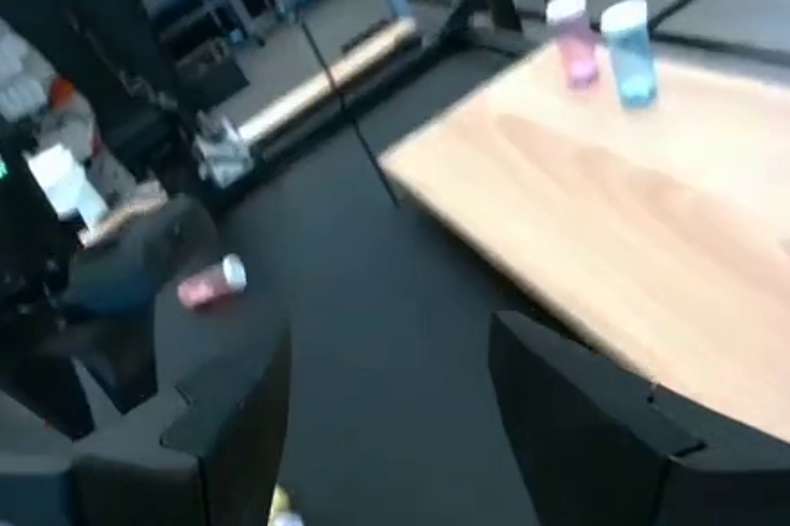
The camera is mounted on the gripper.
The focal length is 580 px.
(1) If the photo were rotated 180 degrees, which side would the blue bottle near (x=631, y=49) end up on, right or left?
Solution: Left
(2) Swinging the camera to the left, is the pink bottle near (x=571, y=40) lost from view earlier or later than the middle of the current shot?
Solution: Earlier
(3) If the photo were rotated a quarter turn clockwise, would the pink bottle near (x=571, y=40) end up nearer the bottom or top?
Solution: Bottom
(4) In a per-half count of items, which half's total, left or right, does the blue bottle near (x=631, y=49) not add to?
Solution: Left
